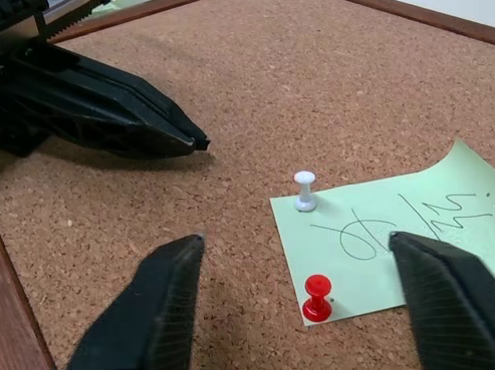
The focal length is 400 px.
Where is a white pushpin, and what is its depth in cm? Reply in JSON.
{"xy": [305, 203], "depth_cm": 13.5}
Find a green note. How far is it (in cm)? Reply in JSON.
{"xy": [459, 203], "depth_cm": 13.4}
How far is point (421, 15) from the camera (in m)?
0.26
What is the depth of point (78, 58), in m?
0.15
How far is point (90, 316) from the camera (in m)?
0.11
